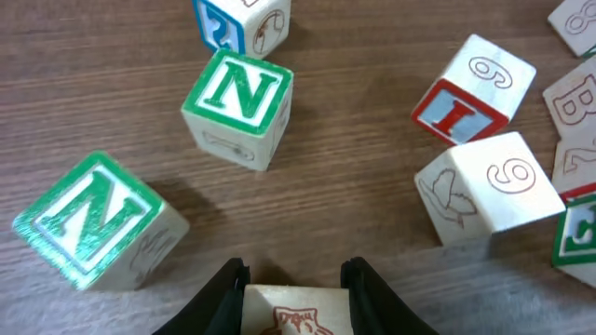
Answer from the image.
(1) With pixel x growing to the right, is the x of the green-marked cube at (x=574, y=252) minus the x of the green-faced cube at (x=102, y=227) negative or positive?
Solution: Positive.
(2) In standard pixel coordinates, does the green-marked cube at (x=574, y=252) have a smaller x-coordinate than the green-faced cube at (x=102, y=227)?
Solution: No.
